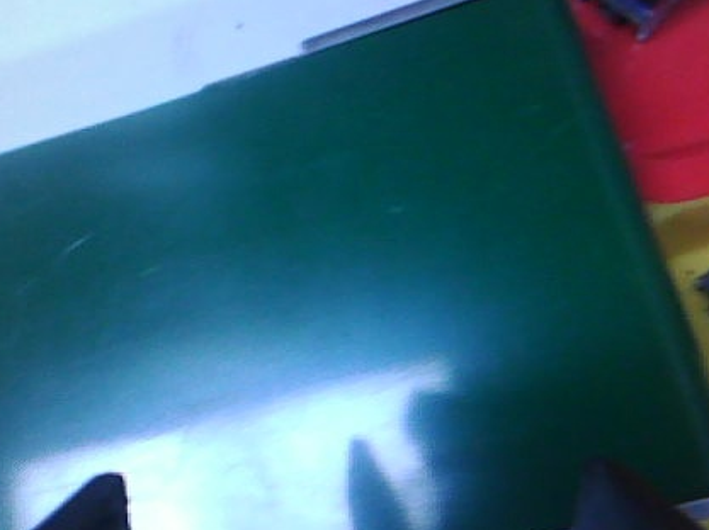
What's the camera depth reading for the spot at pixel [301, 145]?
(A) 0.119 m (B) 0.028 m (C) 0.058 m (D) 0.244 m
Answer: (D) 0.244 m
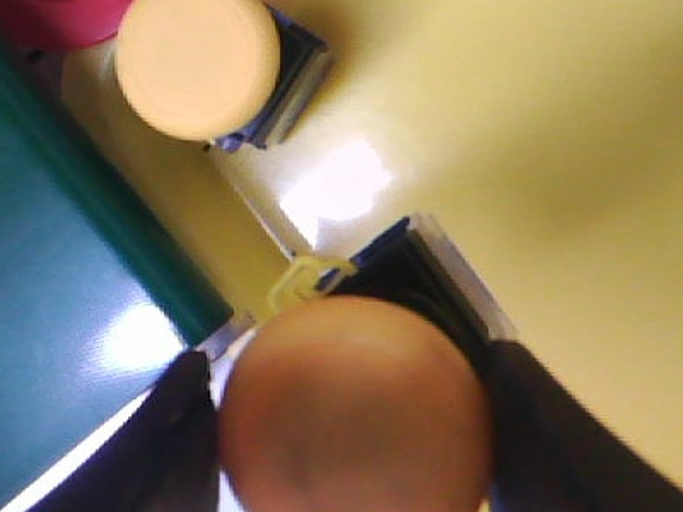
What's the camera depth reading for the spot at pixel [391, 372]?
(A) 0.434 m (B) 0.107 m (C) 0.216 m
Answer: (B) 0.107 m
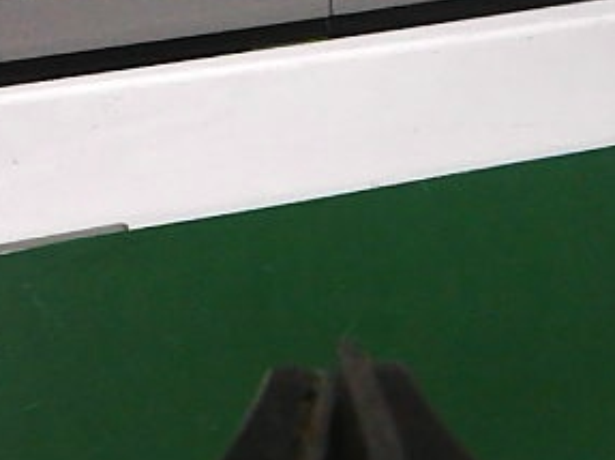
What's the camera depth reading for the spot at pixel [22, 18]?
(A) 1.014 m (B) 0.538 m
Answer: (B) 0.538 m
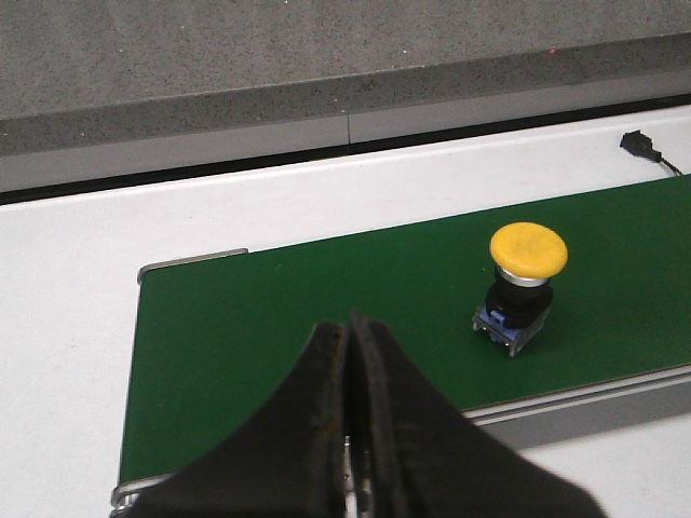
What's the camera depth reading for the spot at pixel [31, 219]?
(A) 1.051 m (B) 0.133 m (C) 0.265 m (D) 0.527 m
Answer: (D) 0.527 m
